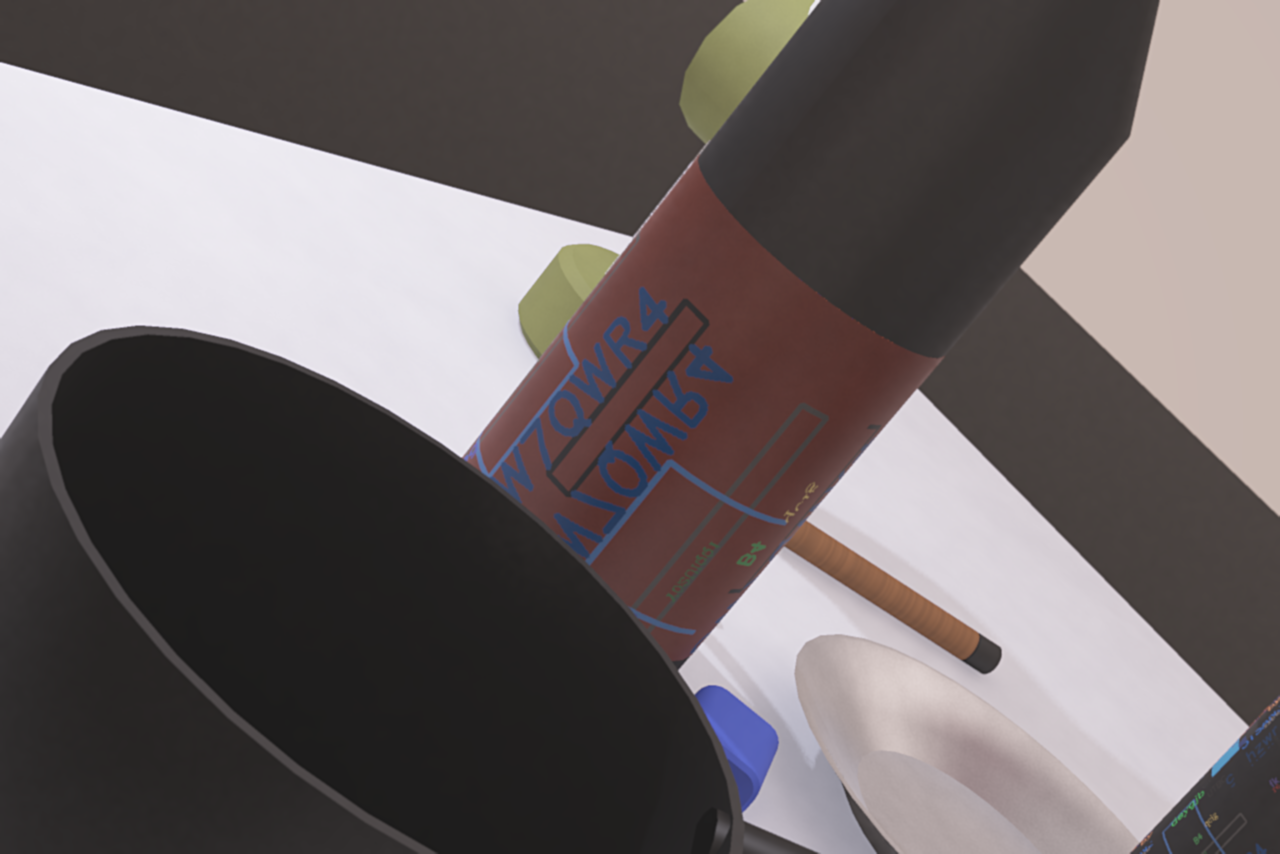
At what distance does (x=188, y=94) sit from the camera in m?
3.03

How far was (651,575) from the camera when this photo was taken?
0.71m

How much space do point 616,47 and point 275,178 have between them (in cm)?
380.9

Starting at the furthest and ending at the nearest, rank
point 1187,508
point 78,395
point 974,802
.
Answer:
point 1187,508
point 974,802
point 78,395

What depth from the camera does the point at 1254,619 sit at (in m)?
4.38

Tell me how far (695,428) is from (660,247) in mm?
51

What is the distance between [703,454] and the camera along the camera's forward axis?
0.69 meters

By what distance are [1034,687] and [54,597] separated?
0.67 meters

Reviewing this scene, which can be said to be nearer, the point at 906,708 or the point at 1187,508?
the point at 906,708

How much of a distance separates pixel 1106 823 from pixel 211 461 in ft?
1.50

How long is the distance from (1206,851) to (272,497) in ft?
0.88

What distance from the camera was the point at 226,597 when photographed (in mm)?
606

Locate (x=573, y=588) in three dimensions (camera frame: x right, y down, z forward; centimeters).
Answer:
(-1.5, 3.7, 59.6)

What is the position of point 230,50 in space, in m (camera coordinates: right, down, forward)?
(-0.515, -0.473, 3.262)

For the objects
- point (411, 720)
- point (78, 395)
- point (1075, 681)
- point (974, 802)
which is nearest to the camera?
point (78, 395)

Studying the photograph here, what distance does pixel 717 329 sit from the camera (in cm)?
68.7

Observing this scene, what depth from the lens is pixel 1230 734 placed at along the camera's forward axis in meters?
1.21

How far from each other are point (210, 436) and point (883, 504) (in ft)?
1.96

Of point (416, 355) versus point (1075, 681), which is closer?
point (416, 355)

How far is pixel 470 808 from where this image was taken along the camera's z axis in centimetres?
60.6

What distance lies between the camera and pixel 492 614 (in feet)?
1.98

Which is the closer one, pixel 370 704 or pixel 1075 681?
pixel 370 704

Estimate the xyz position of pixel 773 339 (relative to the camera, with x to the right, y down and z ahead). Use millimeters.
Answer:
(35, -23, 683)
